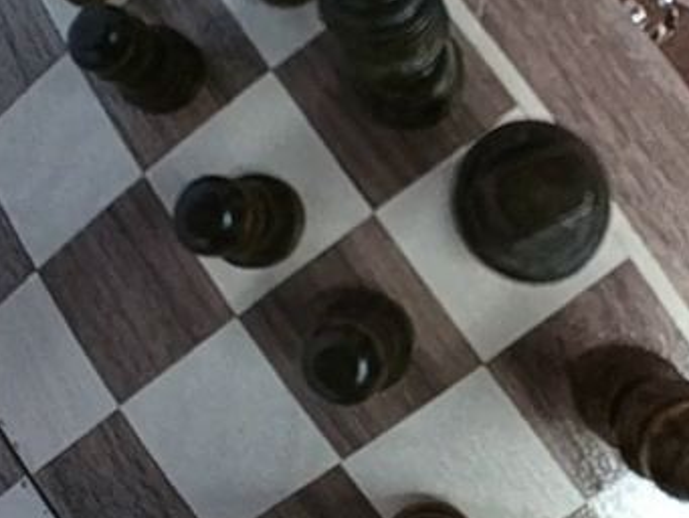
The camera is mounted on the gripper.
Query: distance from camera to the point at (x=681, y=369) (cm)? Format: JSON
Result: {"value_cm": 10.2}
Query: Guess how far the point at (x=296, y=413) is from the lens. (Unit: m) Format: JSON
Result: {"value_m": 0.115}
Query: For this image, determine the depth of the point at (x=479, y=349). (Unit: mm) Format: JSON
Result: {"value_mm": 109}
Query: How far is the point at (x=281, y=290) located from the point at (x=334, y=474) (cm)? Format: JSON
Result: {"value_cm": 3.3}
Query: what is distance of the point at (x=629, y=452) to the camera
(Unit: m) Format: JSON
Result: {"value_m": 0.081}
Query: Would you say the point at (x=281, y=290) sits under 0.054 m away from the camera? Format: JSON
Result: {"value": false}
